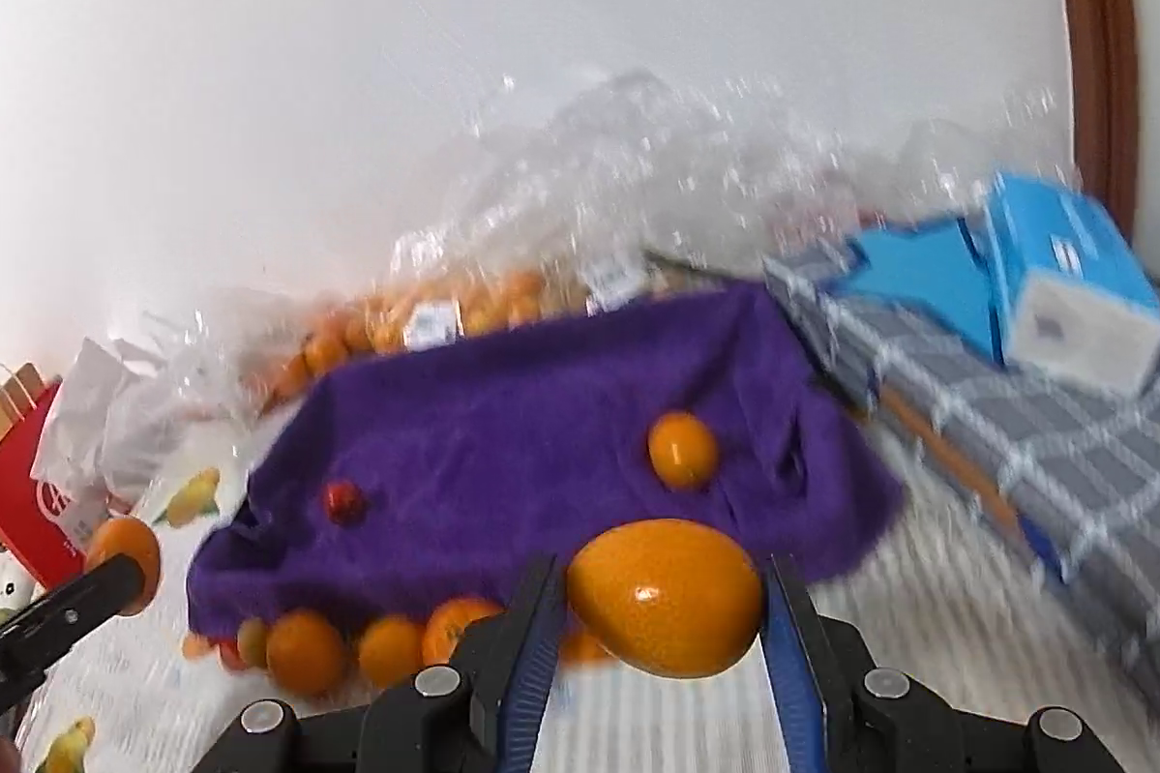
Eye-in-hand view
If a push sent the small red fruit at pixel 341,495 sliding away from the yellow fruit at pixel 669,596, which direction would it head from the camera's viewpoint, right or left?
Left
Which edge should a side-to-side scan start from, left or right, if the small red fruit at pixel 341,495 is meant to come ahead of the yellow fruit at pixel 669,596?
Left
